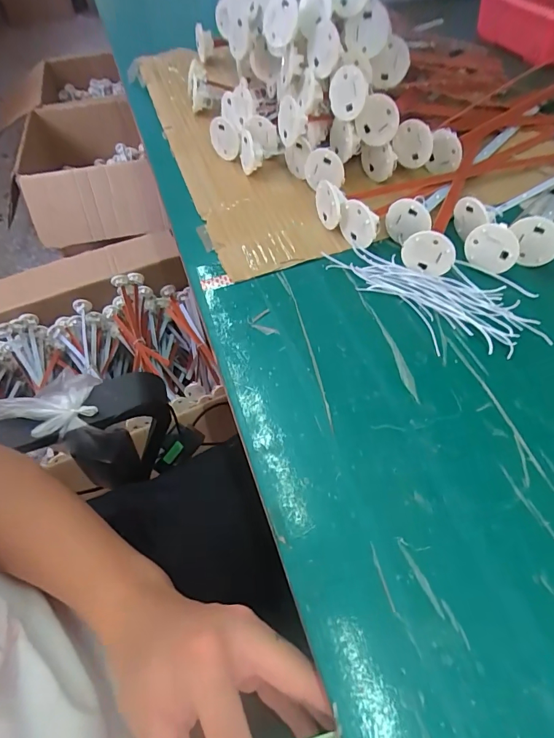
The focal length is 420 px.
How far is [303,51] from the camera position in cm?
37.5

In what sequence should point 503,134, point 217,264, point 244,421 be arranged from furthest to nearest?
point 503,134, point 217,264, point 244,421

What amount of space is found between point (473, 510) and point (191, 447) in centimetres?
40.3

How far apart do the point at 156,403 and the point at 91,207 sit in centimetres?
89.3

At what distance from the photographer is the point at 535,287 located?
1.045 ft

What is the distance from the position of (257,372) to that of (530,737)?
0.228 meters

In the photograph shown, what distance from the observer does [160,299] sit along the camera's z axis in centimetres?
99.0

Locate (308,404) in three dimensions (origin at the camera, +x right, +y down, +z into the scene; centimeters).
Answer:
(2.0, 2.3, 27.8)

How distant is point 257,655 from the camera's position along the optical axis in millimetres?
227

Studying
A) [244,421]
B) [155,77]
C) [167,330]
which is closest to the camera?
[244,421]

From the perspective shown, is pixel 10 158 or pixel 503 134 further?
pixel 10 158

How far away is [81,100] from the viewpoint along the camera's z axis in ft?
4.068

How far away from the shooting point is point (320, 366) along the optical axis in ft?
0.982

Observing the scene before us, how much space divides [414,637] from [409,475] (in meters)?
0.082

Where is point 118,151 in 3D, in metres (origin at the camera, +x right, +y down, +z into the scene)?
(-0.499, -0.686, 1.332)

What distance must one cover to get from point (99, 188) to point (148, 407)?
0.892 meters

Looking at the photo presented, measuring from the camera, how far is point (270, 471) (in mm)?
256

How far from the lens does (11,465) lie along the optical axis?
332 mm

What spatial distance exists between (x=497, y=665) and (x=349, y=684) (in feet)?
0.233

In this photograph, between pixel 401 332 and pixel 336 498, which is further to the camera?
pixel 401 332

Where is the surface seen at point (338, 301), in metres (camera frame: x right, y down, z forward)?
(0.048, -0.052, 0.329)

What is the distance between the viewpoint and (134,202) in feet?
3.699

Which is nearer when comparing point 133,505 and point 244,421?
point 244,421
